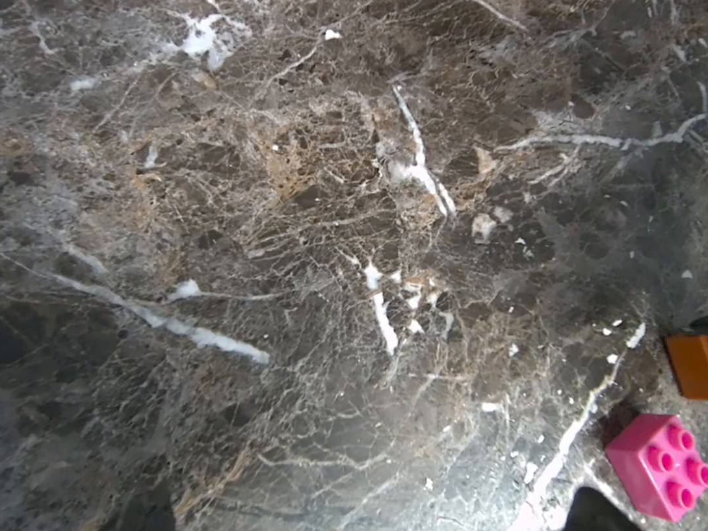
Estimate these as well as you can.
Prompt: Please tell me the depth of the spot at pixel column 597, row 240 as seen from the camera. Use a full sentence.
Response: The depth of the spot at pixel column 597, row 240 is 245 mm.

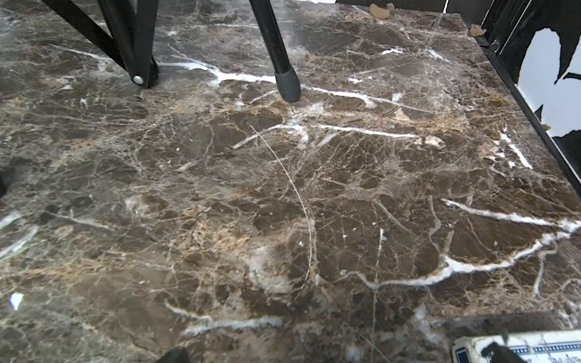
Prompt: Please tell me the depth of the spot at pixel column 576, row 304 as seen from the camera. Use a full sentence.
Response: The depth of the spot at pixel column 576, row 304 is 160 mm.

